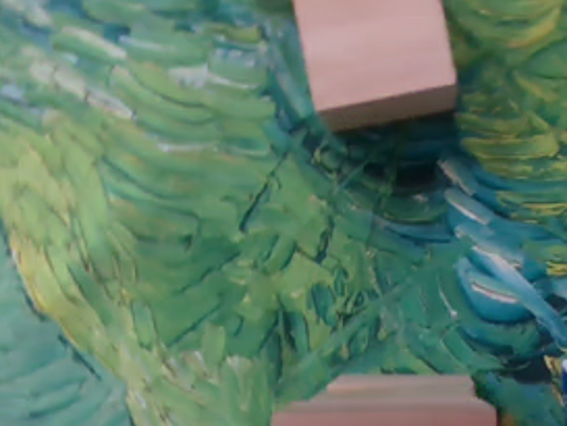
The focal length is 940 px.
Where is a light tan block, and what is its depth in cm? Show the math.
Pixel: (368, 11)
Opposite edges: (303, 55), (446, 27)
Span in the image = √((446 − 303)² + (55 − 27)²) = 146 px
True span ≈ 6.0 cm
Distance = focal length × true span / span in the image = 940 × 6.0 / 146 = 38.6 cm
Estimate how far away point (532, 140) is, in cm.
44.1
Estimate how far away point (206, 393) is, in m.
0.44
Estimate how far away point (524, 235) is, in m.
0.44
